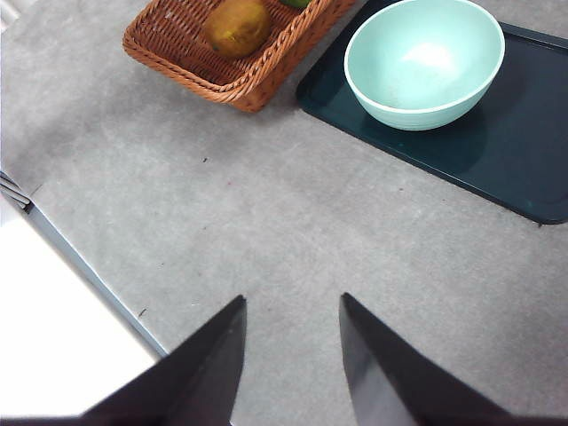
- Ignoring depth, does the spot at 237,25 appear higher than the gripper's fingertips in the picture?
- yes
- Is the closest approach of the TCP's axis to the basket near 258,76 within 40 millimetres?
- no
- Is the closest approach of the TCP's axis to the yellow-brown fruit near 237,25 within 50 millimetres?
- no
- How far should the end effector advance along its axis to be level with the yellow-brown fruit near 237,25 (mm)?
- 341 millimetres
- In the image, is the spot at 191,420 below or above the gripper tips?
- below
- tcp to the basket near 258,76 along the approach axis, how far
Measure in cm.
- 26.7 centimetres
